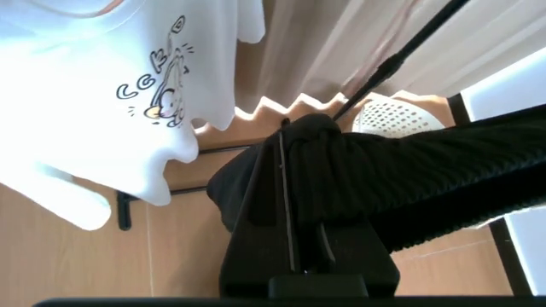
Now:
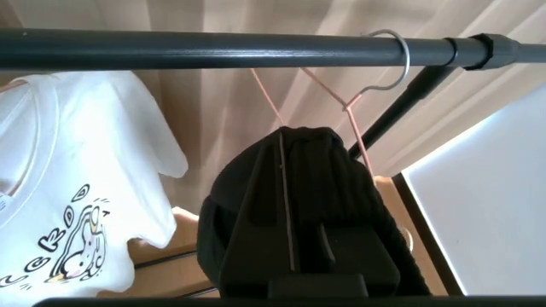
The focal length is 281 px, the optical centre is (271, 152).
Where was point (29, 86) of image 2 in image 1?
out of view
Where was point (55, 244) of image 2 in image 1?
[159, 66]
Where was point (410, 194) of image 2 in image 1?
[467, 118]
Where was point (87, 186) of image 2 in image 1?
[183, 18]
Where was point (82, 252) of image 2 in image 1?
[173, 92]
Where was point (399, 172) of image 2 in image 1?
[458, 93]
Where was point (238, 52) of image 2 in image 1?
out of view
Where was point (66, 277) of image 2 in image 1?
[159, 114]
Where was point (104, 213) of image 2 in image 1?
[185, 70]
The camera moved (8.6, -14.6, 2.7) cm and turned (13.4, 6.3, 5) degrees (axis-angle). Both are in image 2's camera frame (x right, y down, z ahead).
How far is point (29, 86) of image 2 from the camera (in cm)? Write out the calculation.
Match in image 1: out of view, so can't triangulate
Depth by eye ≈ 25.1 cm
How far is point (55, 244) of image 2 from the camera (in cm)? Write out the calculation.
Match in image 1: (159, 66)
Lens distortion: small
Corrected for the turn = (159, 66) rotated by (-13.4, -6.3, -5) degrees = (122, 143)
Disparity in y = 143 − 244 = -101 px
Pixels from centre = 143 − 152 = -9 px
Depth = (focal length × move down − pixels from centre × move ahead) ÷ disparity = (281 × (-14.6) − (-9) × 2.7) ÷ (-101) = (-4102.6 − (-24.3)) ÷ (-101) = -4078.3 ÷ (-101) = 40.4 cm
